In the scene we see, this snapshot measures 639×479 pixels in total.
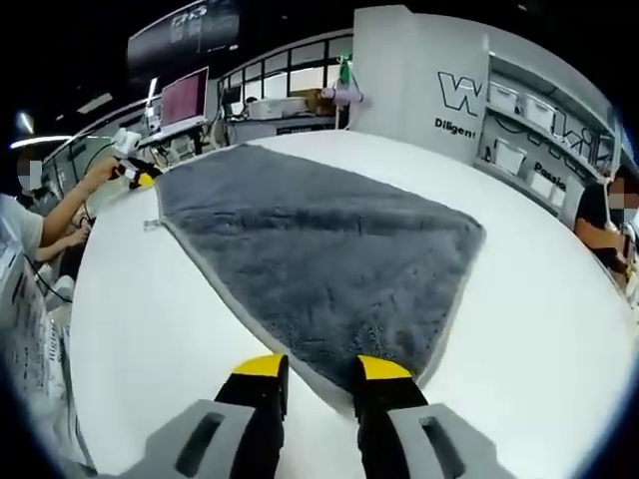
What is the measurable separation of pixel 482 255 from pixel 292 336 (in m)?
0.245

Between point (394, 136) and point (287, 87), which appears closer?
point (394, 136)

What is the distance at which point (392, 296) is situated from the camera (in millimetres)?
154

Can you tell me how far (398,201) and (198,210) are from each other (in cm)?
28.7

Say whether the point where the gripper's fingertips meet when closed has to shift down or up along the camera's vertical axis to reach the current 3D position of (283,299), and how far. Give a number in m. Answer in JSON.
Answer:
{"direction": "up", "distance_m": 0.023}

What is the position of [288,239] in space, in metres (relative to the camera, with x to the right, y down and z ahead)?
(-0.033, -0.017, 0.207)

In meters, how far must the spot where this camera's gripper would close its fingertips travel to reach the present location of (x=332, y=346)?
0.005

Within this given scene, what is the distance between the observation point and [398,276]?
0.557 ft

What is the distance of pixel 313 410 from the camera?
0.326ft

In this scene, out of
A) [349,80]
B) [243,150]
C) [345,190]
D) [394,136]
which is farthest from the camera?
[394,136]

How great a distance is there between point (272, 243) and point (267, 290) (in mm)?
58

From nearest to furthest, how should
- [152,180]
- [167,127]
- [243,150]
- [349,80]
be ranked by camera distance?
1. [152,180]
2. [243,150]
3. [167,127]
4. [349,80]

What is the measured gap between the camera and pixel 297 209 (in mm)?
230

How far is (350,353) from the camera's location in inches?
4.76

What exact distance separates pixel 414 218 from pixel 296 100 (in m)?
2.647

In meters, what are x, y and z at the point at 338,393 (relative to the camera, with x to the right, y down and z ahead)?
(0.011, 0.082, 0.107)

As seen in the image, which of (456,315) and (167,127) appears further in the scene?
(167,127)

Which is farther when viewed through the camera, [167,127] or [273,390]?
[167,127]

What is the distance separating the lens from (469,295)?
165mm

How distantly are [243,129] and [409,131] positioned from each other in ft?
6.796

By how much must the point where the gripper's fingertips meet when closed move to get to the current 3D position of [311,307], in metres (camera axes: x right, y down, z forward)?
(-0.019, -0.019, 0.021)

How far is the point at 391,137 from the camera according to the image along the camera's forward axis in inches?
88.81

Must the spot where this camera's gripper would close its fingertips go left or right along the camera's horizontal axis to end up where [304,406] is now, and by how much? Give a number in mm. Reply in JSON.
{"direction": "left", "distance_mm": 21}

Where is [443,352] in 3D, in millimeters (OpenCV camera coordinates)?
(89, 70, 123)

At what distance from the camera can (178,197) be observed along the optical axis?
0.991 feet

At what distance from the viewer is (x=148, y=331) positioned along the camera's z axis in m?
0.124

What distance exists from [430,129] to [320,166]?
2.391m
